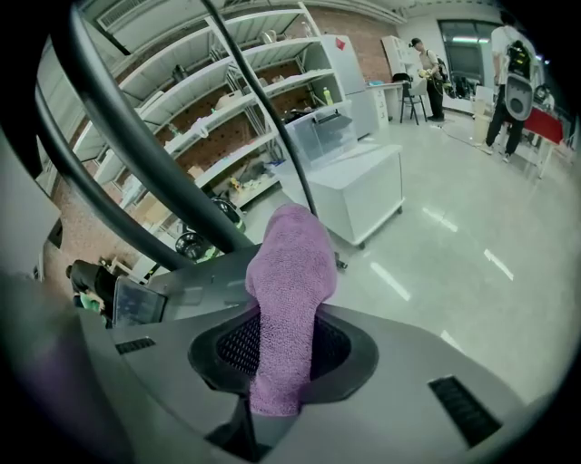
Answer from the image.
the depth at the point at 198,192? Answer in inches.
6.3 inches
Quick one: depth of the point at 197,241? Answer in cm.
112.3 centimetres
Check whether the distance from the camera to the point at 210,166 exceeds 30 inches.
yes
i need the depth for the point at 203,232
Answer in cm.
18.3 centimetres
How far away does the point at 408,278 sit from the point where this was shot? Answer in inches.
21.3 inches
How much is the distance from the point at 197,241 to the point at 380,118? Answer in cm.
314.9 centimetres
